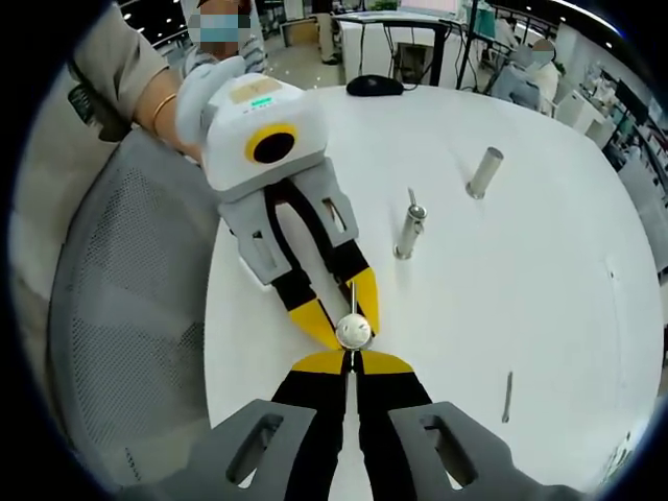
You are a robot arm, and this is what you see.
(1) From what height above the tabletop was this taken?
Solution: It's 18.4 cm up.
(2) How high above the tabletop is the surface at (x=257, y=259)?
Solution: Its height is 7.0 cm.
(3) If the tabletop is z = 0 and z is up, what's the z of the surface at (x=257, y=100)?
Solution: It's 15.0 cm up.
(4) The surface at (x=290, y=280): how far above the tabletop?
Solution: Its height is 5.9 cm.
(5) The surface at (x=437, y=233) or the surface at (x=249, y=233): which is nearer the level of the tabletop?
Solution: The surface at (x=437, y=233) is lower.
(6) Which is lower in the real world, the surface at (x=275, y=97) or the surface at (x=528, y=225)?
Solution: It's the surface at (x=528, y=225).
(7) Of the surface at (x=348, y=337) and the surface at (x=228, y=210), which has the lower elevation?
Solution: It's the surface at (x=348, y=337).
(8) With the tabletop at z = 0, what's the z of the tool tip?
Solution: The tips are 4.4 cm up.
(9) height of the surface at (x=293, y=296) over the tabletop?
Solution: It's 5.6 cm up.
